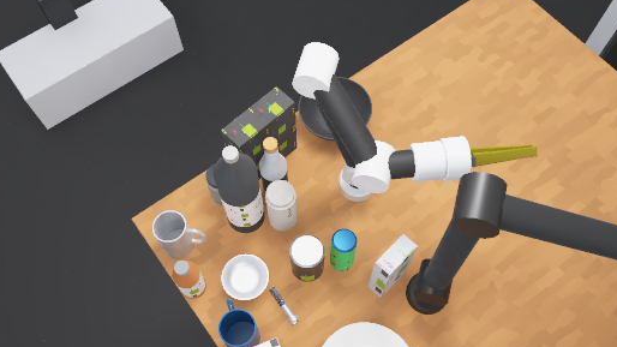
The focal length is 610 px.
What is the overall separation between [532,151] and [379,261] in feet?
1.15

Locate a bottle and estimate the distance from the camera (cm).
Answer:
(239, 190), 119.6 cm

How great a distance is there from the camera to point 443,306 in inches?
50.93

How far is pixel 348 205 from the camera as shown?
1433 mm

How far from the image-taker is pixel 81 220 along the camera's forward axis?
7.824ft

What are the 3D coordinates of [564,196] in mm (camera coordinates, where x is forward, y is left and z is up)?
(1442, -603, -55)

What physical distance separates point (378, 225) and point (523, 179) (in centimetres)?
37.1

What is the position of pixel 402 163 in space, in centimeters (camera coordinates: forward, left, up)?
(110.1, -17.0, 1.7)

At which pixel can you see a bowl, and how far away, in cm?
(245, 276), 135.3 cm

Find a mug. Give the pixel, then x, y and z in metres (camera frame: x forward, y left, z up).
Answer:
(238, 330), at (1.299, 0.152, -0.341)

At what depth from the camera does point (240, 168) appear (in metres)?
1.17

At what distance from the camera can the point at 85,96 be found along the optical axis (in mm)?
2568

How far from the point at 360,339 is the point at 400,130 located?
1.746 feet

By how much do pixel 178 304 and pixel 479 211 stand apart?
1.61m

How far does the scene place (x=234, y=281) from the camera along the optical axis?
53.06 inches

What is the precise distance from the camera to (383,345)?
128.1 centimetres

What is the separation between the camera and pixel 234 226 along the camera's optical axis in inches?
54.35
